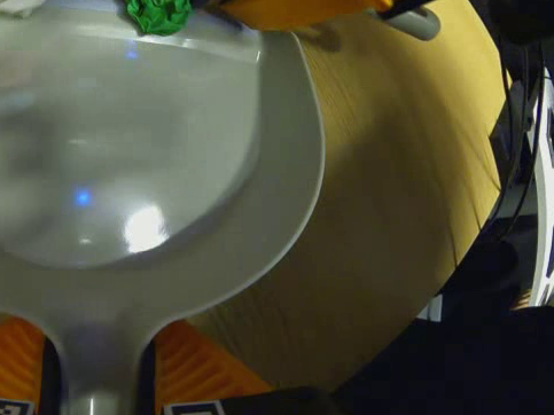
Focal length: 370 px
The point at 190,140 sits 167 millimeters from the camera.
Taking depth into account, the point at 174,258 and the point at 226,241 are 24 millimeters apart.
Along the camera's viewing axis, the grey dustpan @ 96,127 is 140 millimeters out.
